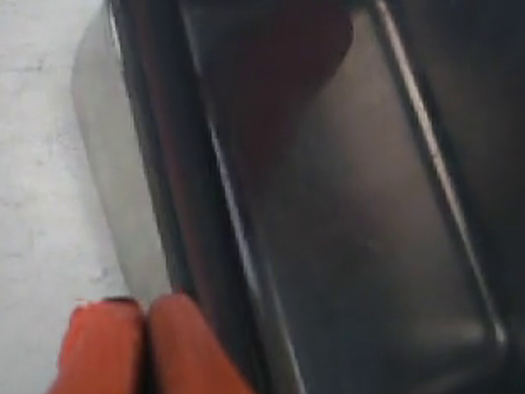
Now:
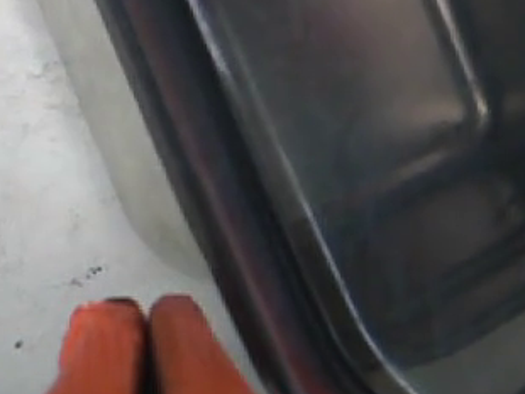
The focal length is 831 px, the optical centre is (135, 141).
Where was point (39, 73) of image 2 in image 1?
[99, 277]
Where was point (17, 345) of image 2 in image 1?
out of view
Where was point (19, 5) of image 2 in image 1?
[85, 218]
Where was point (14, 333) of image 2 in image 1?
out of view
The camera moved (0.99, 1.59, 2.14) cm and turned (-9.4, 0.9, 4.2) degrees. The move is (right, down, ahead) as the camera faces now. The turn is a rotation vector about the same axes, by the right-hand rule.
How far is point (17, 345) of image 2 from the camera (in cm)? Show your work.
Match in image 1: out of view, so can't triangulate
Depth ≈ 17.2 cm
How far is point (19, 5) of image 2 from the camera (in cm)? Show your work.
Match in image 1: (85, 218)
Lens distortion: small
Corrected for the turn = (85, 218) rotated by (9.4, -0.9, -4.2) degrees = (73, 85)
Disparity in y = 85 - 5 = 80 px
Pixels from centre = 85 - 141 = -56 px
Depth = (focal length · move down - pixels from centre · move ahead) / disparity = (831 · 1.59 - (-56) · 2.14) / 80 = (1321.29 - (-119.84)) / 80 = 1441.13 / 80 = 18.0 cm
